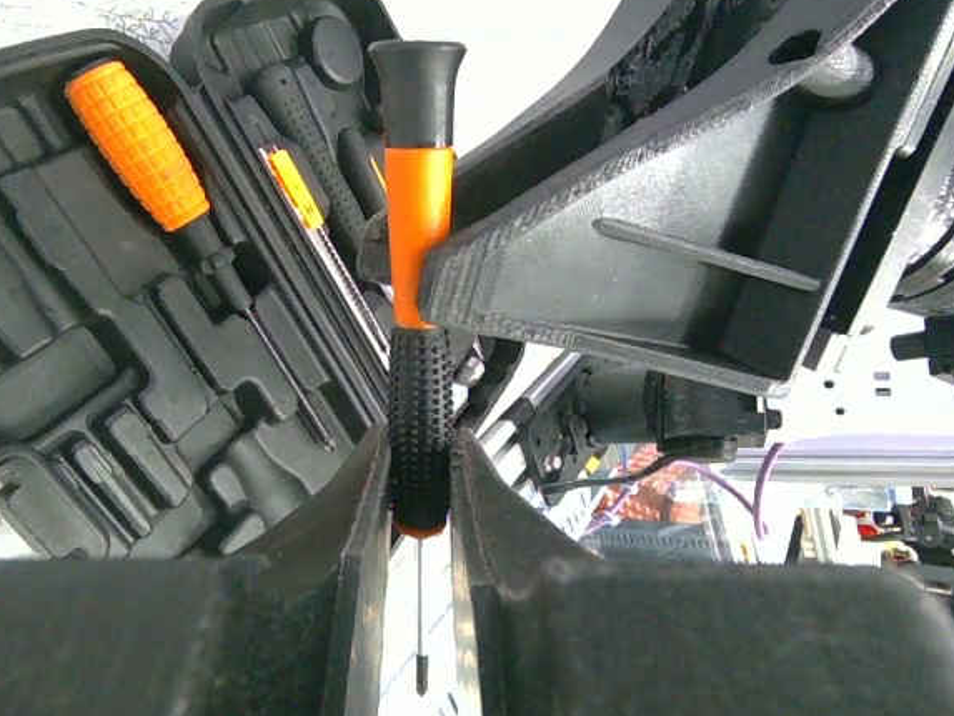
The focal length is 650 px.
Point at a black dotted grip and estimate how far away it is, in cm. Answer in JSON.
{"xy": [422, 398], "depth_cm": 12.2}
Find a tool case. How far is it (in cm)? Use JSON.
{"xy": [77, 373], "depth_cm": 23.2}
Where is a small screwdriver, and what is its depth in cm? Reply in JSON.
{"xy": [115, 107], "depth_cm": 23.4}
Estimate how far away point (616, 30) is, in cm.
15.5
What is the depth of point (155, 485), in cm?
23.7
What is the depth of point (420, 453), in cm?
12.5
